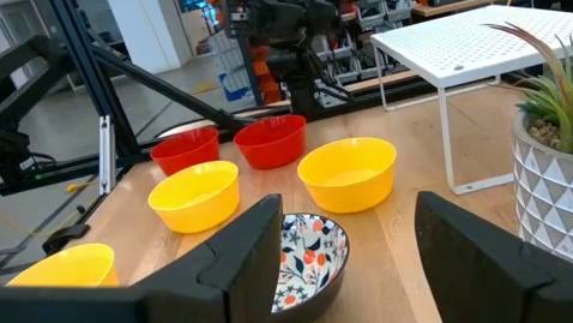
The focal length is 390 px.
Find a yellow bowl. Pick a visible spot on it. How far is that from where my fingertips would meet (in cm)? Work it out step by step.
Where the fingertips would meet: at (346, 208), depth ≈ 10.9 cm
Yellow bowl: at (348, 168), depth ≈ 52.1 cm
Forward = object depth - fingertip depth = 52.1 - 10.9 = 41.2 cm
Right of the fingertips ≈ 4.2 cm
Down from the fingertips ≈ 1.7 cm
Straight-line distance = √(forward² + right² + down²) = √(41.2² + 4.2² + 1.7²) = 41.4 cm
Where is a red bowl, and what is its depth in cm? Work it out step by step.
Pixel: (271, 149)
Opposite edges: (241, 150), (305, 134)
Span in pixels = √((305 - 241)² + (150 - 134)²) = 66 px
Real span ≈ 10.1 cm
Depth = focal length × real span / span in pixels = 390 × 10.1 / 66 = 59.7 cm
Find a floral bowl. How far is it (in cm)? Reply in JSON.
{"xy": [315, 240], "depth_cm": 34.2}
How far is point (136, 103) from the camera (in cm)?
396.0
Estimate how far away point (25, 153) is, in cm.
77.8
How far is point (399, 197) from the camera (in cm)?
44.6
